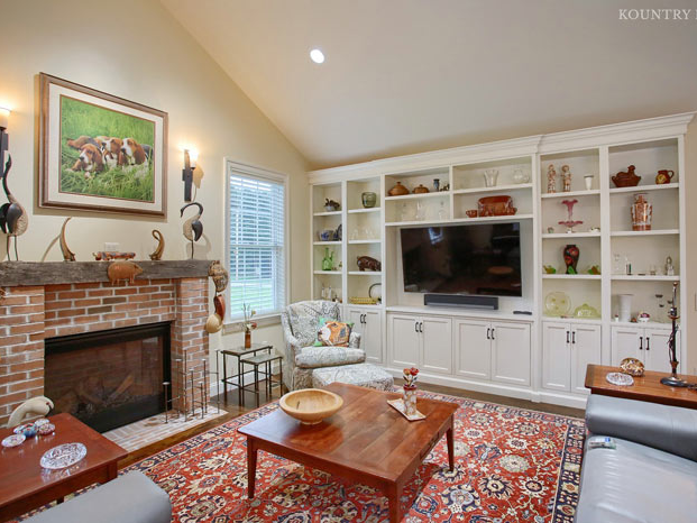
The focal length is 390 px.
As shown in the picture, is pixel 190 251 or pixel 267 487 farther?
pixel 190 251

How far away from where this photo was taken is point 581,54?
3077 mm

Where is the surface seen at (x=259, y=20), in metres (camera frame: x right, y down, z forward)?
(-0.81, -2.21, 3.66)

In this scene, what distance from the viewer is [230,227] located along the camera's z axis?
172 inches

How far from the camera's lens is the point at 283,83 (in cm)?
427

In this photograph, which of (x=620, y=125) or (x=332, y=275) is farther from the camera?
(x=332, y=275)

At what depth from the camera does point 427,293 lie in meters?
4.67

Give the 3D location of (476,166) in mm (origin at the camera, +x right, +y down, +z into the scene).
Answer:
(1441, -1066, 4364)

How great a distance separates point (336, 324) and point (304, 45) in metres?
2.75

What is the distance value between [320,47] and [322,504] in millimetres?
3716

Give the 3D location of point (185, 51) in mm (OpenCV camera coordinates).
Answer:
(-1582, -2056, 3916)

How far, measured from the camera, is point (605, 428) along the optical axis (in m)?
2.06

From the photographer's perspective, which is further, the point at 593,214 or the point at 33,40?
the point at 593,214

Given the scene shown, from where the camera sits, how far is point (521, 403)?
3726 mm

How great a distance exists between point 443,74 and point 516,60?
0.63 meters

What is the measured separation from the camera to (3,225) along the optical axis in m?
2.66

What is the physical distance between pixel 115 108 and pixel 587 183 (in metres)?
4.28

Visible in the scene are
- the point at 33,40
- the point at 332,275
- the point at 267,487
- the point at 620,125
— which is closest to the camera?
the point at 267,487

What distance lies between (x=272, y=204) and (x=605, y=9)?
12.1ft

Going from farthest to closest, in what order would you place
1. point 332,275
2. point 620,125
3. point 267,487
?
point 332,275 > point 620,125 > point 267,487

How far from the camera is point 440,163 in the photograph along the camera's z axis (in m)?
4.36

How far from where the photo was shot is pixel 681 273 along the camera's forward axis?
10.7 feet

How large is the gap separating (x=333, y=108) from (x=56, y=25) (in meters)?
2.43
